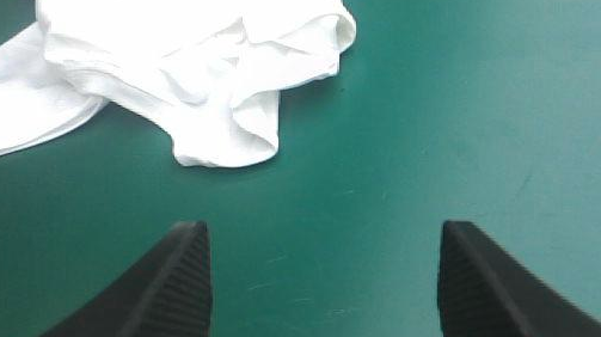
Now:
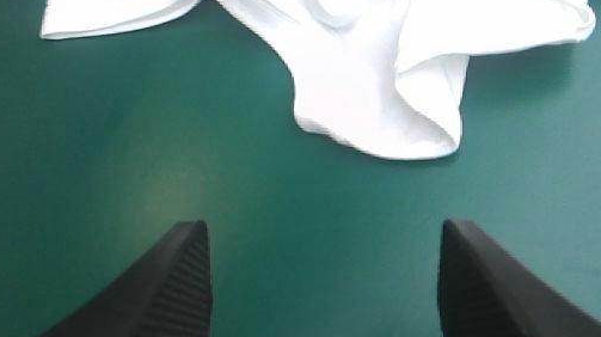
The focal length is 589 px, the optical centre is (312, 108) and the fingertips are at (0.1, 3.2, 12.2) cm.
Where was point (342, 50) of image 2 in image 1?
[202, 115]
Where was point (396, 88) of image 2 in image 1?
[235, 120]
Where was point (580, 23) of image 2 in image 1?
[329, 63]
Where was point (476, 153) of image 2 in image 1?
[290, 152]
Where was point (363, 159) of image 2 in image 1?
[225, 172]
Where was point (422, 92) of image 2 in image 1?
[251, 120]
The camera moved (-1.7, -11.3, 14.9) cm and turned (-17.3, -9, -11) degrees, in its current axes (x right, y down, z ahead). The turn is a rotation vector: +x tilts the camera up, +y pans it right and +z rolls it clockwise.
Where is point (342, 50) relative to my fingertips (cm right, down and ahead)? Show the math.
In image 1: (202, 115)
Lens distortion: small
Without the rotation = (202, 115) rotated by (17.3, 9, 11) degrees = (311, -79)
Parallax in y = -79 − 50 = -129 px
Pixels from centre = -79 − 108 = -187 px
Depth = (focal length × move down − pixels from centre × move ahead) ÷ parallax = (589 × (-11.3) − (-187) × 14.9) ÷ (-129) = (-6655.7 − (-2786.3)) ÷ (-129) = -3869.4 ÷ (-129) = 30.0 cm
Right of the camera = (x − centre x) × depth ÷ focal length = (342 − 312) × 30.0 ÷ 589 = 1.5 cm
Down from the camera = (y − centre y) × depth ÷ focal length = (50 − 108) × 30.0 ÷ 589 = -3.0 cm
Offset = (right, down, depth) − fingertips = (1.5, -3.0, 30.0) − (0.1, 3.2, 12.2) = (1.4, -6.2, 17.8) cm
Between the fingers? no
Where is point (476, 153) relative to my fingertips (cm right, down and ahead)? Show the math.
In image 1: (290, 152)
Lens distortion: small
Without the rotation = (290, 152) rotated by (17.3, 9, 11) degrees = (393, -24)
Parallax in y = -24 − 153 = -177 px
Pixels from centre = -24 − 108 = -132 px
Depth = (focal length × move down − pixels from centre × move ahead) ÷ parallax = (589 × (-11.3) − (-132) × 14.9) ÷ (-177) = (-6655.7 − (-1966.8)) ÷ (-177) = -4688.9 ÷ (-177) = 26.5 cm
Right of the camera = (x − centre x) × depth ÷ focal length = (476 − 312) × 26.5 ÷ 589 = 7.4 cm
Down from the camera = (y − centre y) × depth ÷ focal length = (153 − 108) × 26.5 ÷ 589 = 2.0 cm
Offset = (right, down, depth) − fingertips = (7.4, 2.0, 26.5) − (0.1, 3.2, 12.2) = (7.3, -1.2, 14.3) cm
Between the fingers? no
